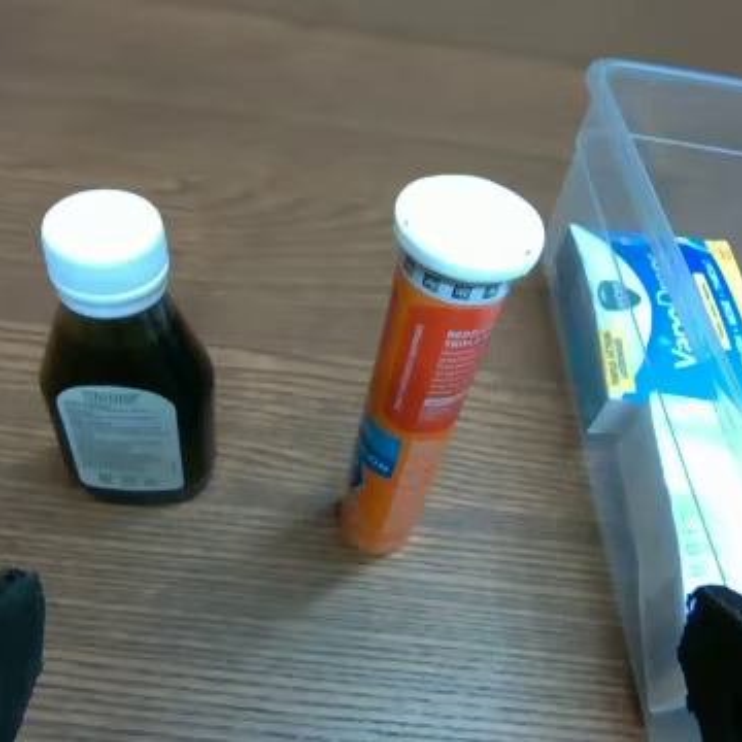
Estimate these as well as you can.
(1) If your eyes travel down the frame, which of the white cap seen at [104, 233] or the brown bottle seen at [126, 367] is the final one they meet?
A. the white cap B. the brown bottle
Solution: B
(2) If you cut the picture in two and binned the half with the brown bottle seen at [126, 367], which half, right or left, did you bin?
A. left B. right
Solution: A
